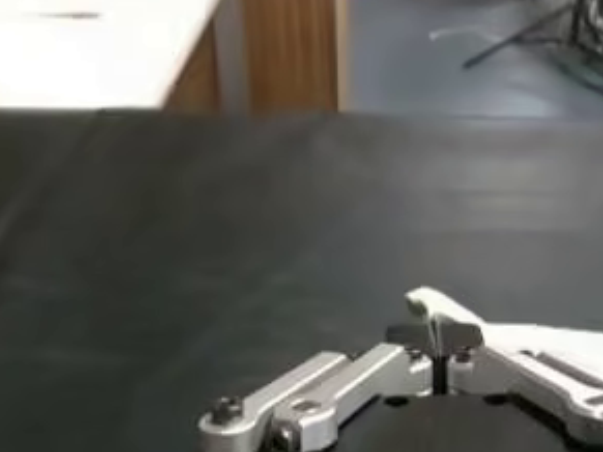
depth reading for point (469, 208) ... 364 mm
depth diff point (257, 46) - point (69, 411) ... 745 mm
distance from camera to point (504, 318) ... 301 mm
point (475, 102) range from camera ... 2058 mm
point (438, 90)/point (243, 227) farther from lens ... point (438, 90)
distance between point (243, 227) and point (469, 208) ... 121 mm
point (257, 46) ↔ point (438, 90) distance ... 1231 mm
